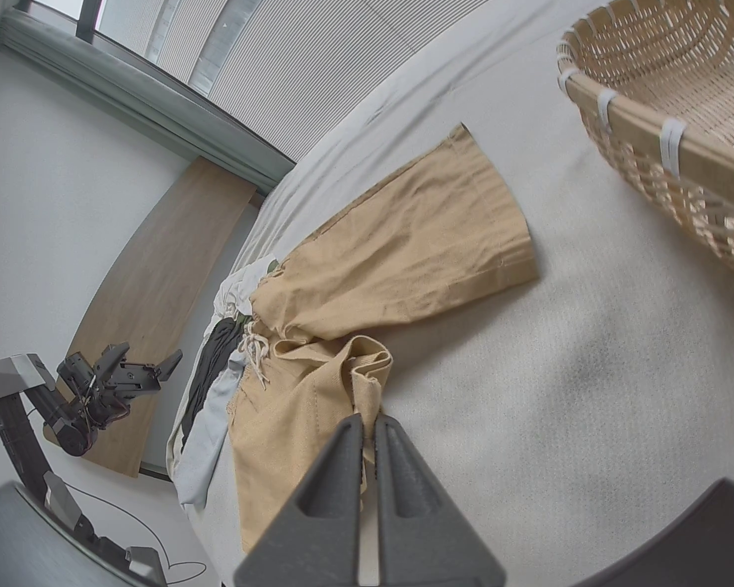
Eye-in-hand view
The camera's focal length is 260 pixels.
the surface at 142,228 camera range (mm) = 879
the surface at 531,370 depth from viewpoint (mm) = 123
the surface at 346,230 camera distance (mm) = 374
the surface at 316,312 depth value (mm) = 221
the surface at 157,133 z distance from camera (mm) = 982
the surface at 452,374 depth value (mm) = 160
